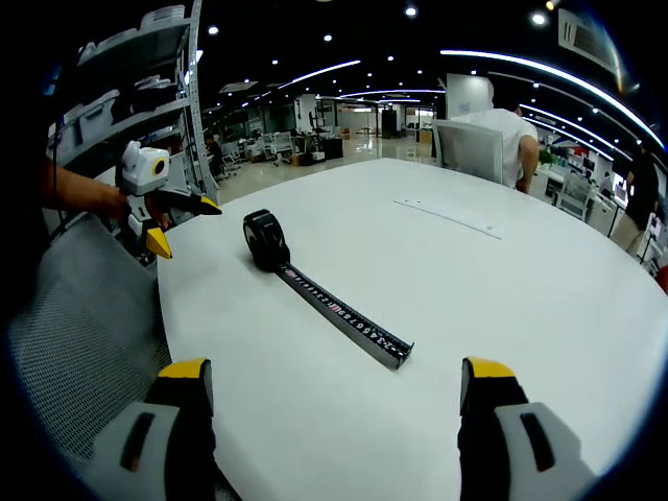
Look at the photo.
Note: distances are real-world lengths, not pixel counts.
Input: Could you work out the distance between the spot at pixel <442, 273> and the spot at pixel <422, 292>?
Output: 0.058 m.
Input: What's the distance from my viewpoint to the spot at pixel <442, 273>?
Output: 0.315 m.
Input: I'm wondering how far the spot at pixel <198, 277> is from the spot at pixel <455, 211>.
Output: 0.598 m.
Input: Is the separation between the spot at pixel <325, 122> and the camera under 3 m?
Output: No.
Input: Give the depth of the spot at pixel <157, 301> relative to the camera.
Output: 0.305 m.
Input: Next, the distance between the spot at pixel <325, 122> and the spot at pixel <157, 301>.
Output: 6.483 m.
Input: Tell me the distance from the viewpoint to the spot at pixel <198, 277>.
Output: 0.340 m.
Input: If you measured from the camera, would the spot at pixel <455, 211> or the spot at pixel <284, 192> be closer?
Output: The spot at pixel <455, 211>.
